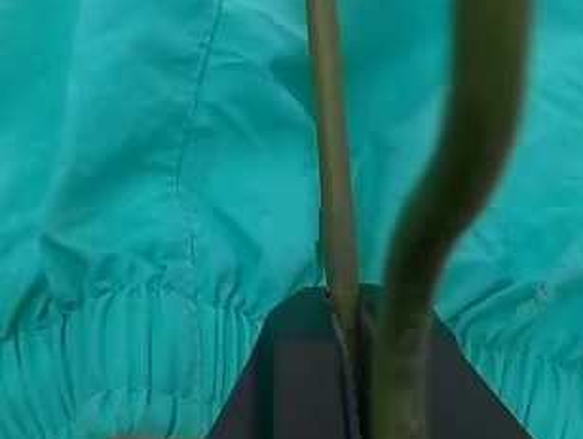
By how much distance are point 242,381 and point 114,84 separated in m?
0.050

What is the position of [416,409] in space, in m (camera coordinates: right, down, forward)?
(0.011, 0.017, 0.066)

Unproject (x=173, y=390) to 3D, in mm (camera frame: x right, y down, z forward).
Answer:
(-15, 22, 96)

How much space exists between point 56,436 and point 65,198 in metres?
0.033

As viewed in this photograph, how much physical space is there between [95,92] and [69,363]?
37 millimetres

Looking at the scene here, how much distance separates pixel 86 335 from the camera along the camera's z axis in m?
0.096

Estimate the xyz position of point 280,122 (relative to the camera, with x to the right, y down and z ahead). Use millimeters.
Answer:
(-2, -13, 105)

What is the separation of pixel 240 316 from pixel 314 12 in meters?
0.040

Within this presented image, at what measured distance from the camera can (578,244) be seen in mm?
105

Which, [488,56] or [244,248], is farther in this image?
[244,248]

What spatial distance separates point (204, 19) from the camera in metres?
0.105

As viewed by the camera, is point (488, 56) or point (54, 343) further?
point (54, 343)

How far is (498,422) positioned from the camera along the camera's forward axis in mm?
66

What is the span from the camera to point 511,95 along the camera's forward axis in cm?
6.4

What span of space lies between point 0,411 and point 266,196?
0.047m

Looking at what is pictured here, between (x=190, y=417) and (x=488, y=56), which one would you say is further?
(x=190, y=417)

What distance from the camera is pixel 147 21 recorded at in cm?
10.5

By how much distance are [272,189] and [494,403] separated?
0.046 metres

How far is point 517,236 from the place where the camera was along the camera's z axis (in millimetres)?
108

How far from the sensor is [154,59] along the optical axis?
104mm

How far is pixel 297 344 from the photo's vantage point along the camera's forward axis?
7.3 cm
